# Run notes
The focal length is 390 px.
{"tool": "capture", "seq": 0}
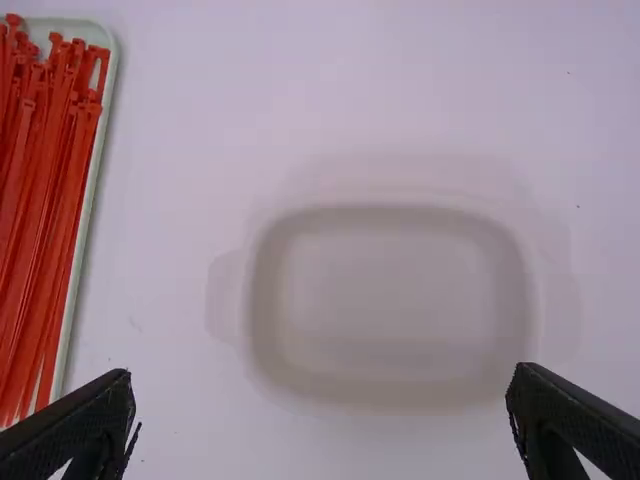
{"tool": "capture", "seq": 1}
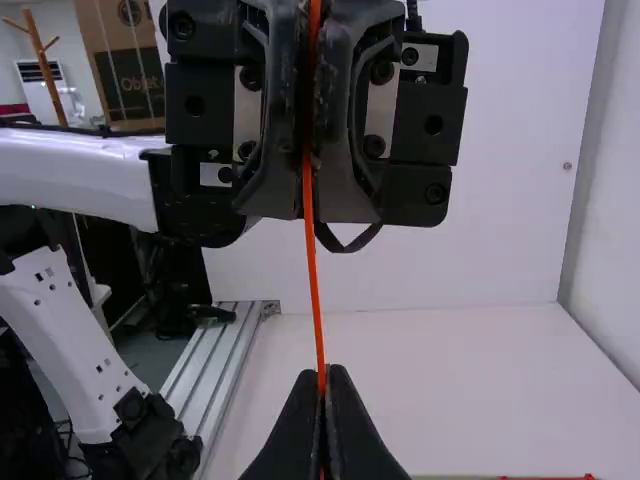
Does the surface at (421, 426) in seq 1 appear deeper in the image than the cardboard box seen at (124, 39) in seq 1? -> No
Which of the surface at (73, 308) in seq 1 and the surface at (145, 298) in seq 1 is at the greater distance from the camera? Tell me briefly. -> The surface at (145, 298) in seq 1, I'd say.
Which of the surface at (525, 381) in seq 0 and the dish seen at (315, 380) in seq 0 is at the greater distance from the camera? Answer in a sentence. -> My answer is the dish seen at (315, 380) in seq 0.
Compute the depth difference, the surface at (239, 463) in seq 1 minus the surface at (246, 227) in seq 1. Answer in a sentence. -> I'd say 32.4 centimetres.
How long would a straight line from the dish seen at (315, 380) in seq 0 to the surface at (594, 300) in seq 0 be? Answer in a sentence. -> That's roughly 21.0 centimetres.
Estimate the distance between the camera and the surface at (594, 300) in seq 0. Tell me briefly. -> Around 28.0 centimetres.
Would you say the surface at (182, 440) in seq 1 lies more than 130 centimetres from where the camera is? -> No
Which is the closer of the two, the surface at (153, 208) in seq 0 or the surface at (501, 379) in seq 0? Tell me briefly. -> The surface at (501, 379) in seq 0, I think.
